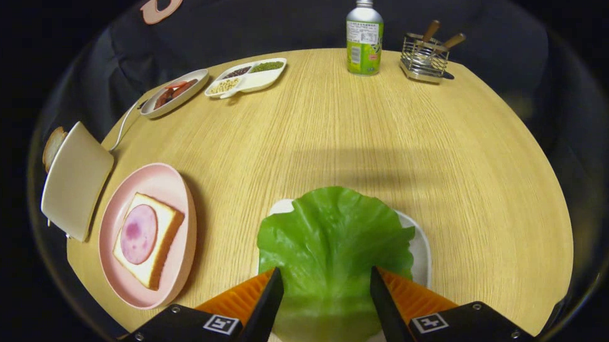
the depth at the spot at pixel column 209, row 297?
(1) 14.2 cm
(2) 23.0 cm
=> 1
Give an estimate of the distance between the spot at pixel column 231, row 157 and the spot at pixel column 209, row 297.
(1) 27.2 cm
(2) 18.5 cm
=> 2
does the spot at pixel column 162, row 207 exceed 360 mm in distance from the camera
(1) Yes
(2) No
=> 2
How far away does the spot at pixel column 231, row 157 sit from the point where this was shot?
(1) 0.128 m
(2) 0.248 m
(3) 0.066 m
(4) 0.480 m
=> 2
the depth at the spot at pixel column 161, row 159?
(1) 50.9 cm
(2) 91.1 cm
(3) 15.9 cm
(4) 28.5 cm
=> 4
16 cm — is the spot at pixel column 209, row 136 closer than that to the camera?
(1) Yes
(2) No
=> 2
